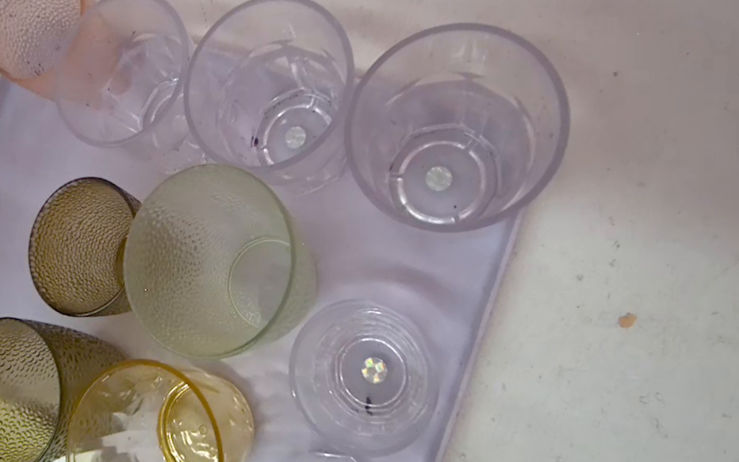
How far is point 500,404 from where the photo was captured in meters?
0.311

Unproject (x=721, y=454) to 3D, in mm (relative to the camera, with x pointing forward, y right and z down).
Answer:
(303, 147, 94)

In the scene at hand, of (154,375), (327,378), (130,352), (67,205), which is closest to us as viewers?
(154,375)

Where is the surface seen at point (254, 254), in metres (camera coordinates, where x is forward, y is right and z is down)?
(0.217, -0.047, 0.009)

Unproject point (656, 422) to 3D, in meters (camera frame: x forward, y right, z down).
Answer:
(0.306, 0.125, 0.085)

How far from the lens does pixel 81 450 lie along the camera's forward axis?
22.8 cm

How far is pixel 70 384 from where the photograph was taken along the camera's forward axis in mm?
233

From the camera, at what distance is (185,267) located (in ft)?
0.713

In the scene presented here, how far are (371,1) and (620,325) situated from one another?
0.711 feet

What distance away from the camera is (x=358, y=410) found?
307mm

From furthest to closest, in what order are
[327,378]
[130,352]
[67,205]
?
[130,352], [327,378], [67,205]

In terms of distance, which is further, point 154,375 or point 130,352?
point 130,352

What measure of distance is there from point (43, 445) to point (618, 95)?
337mm

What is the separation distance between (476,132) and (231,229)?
0.152 m

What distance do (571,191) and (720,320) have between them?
0.265 ft

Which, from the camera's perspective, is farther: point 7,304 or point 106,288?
point 7,304

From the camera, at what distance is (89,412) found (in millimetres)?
231

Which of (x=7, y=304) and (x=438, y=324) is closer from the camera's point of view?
(x=438, y=324)

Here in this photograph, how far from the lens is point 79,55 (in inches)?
11.50

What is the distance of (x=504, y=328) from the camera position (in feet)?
1.041

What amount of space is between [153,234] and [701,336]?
0.850 feet

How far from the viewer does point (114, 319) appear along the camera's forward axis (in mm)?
330

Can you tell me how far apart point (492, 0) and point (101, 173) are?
0.267 meters
